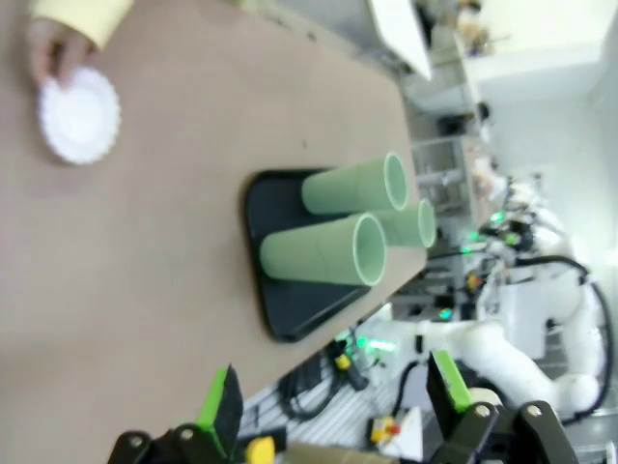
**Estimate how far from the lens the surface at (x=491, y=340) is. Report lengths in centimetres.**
around 78.3cm

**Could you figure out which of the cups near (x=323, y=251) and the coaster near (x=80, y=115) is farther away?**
the cups

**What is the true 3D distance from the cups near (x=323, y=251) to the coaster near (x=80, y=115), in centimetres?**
around 31.2cm

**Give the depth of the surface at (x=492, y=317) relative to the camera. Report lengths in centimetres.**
around 219.5cm

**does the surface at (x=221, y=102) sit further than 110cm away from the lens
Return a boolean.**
false

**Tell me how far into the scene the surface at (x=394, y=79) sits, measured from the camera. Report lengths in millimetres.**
around 3603mm

